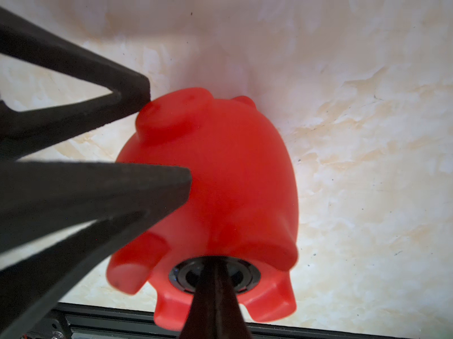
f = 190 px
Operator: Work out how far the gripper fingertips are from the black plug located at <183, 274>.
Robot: 0.7 inches
